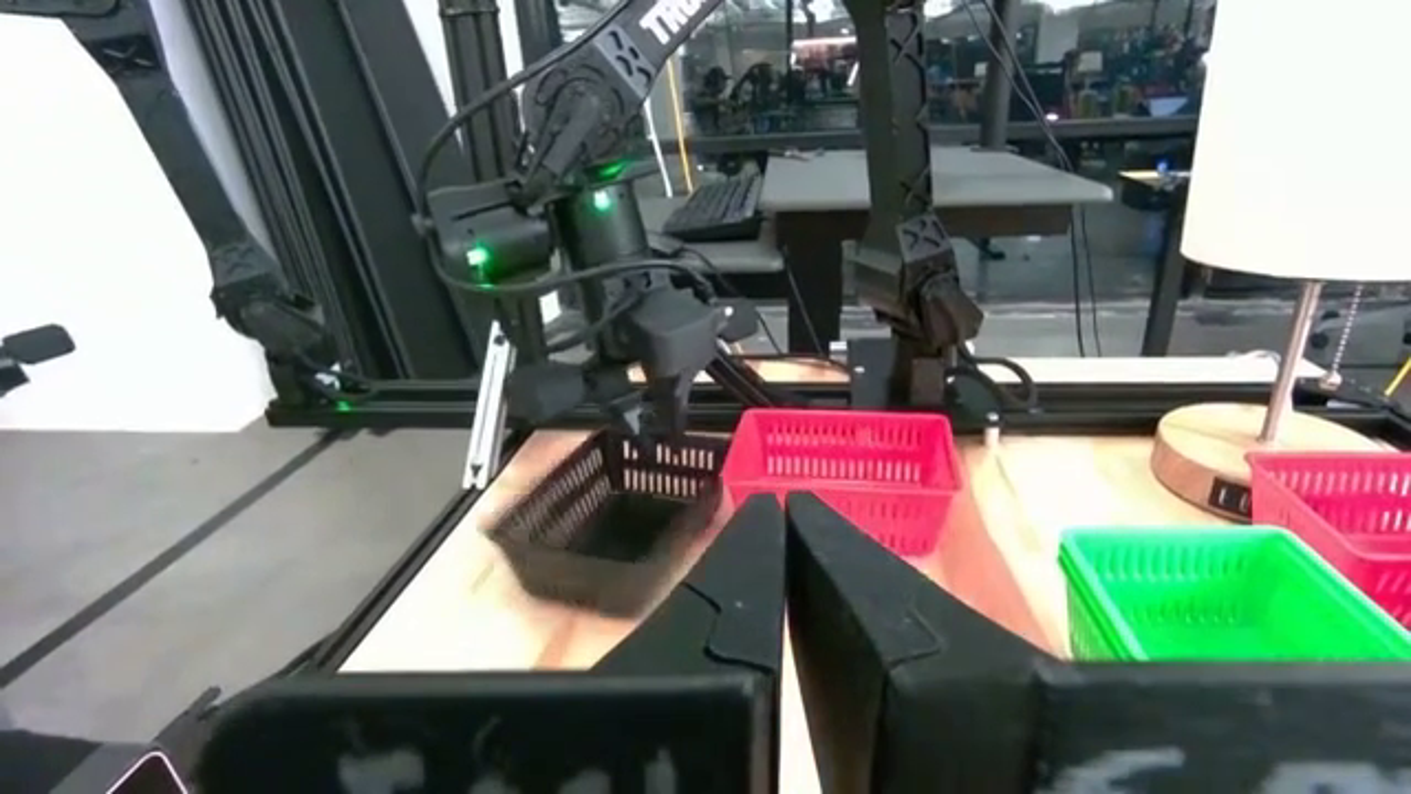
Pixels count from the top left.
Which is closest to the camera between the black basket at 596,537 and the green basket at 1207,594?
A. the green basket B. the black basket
A.
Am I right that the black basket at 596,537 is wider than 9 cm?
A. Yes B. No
A.
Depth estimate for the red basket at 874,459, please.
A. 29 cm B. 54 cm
B.
